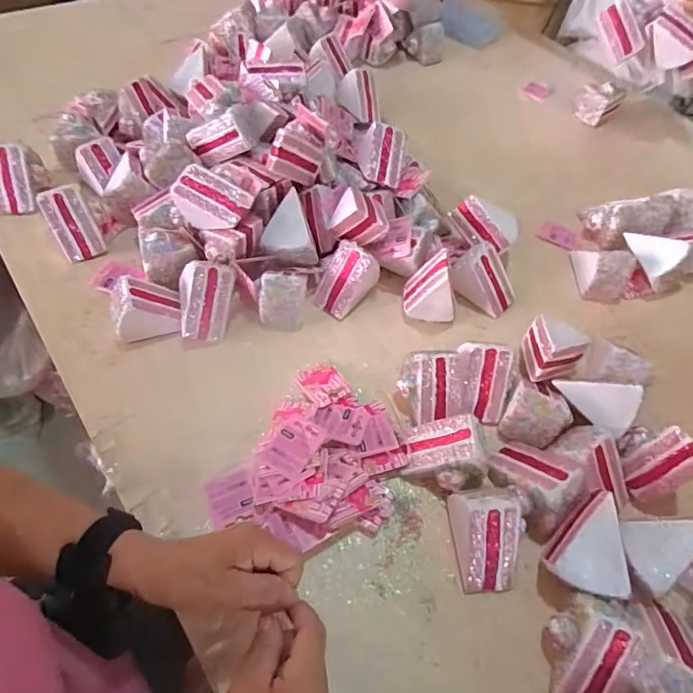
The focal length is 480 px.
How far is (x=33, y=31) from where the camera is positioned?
3.263 ft

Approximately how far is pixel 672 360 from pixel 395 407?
39.7 cm

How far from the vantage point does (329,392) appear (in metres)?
0.55

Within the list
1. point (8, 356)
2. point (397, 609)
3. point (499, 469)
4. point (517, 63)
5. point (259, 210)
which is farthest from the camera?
point (8, 356)

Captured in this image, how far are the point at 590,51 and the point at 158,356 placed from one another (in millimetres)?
1274

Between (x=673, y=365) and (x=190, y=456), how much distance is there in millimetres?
632

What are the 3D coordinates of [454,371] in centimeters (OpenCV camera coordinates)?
(12.4, 2.9, 54.5)

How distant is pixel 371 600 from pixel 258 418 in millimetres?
223

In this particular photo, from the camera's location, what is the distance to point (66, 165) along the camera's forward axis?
76.9 centimetres

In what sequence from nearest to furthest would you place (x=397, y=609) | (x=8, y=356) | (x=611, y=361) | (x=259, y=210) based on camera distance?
(x=397, y=609) < (x=611, y=361) < (x=259, y=210) < (x=8, y=356)

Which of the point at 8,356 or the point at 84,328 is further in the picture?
the point at 8,356

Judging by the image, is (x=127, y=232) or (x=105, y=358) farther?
(x=127, y=232)

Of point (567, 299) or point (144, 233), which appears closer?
point (144, 233)

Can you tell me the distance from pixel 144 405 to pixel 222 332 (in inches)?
5.09

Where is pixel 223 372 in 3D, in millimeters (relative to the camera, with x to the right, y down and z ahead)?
(-150, 32, 580)

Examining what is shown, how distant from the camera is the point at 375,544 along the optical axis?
476 mm

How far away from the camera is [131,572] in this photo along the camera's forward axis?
1.116ft

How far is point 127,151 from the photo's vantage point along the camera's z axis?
0.71 metres

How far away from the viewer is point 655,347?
25.80 inches

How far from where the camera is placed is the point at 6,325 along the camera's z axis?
1133mm

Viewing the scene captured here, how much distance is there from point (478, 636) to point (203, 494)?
0.970 ft

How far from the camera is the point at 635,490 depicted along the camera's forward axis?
0.51 meters

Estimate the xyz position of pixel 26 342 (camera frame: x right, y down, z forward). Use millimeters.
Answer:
(-786, -10, 1172)
